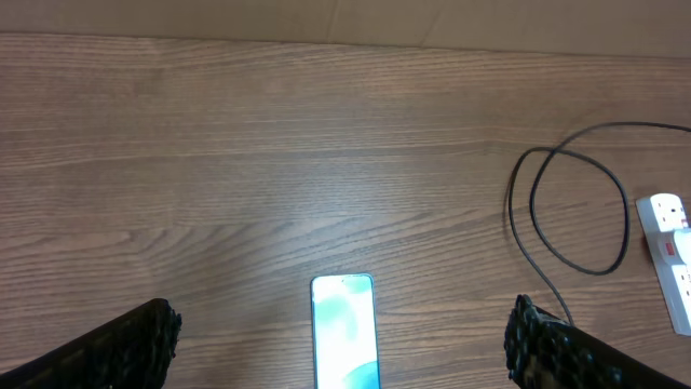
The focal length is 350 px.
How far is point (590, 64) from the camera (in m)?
0.61
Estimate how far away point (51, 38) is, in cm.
43.6
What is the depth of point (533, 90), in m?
0.57
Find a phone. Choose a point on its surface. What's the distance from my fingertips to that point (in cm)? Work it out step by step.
Where the fingertips would meet: pixel (342, 319), depth: about 9.5 cm
Phone: pixel (343, 322), depth: about 42.3 cm
Ahead = object depth - fingertip depth = 42.3 - 9.5 = 32.8 cm
Right of the fingertips: about -0.2 cm
Down from the fingertips: about 11.9 cm
Distance = sqrt(ahead^2 + right^2 + down^2) = sqrt(32.8^2 + (-0.2)^2 + 11.9^2) = 34.9 cm
